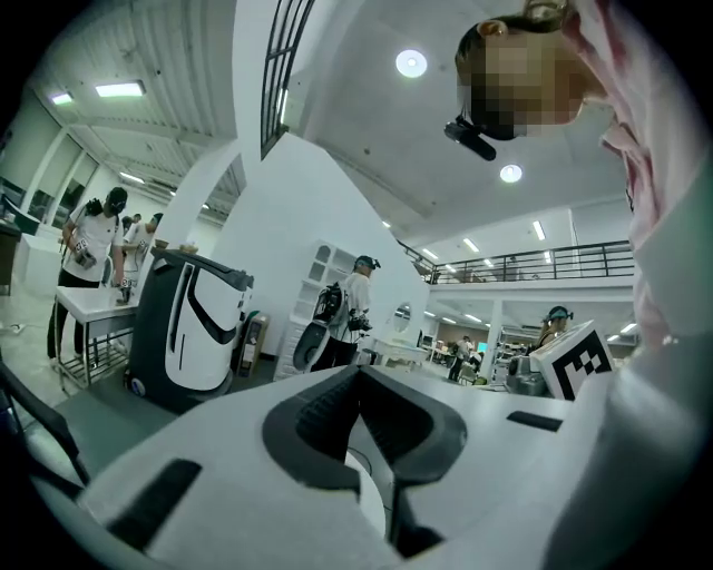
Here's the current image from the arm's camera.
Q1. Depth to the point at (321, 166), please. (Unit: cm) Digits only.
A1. 253.3

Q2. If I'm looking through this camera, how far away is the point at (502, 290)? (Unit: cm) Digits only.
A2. 347.2

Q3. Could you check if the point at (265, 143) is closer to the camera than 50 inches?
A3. nope

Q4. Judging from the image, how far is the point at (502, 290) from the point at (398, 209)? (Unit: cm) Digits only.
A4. 490.8

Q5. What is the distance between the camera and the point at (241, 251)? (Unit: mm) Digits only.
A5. 1987

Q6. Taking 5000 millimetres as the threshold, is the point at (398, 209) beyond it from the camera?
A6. yep

